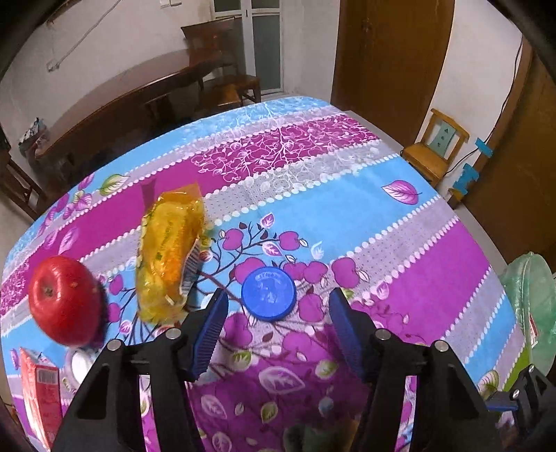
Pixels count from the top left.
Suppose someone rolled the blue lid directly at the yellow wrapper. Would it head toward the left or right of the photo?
Left
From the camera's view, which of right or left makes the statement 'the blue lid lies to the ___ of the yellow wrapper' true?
Right
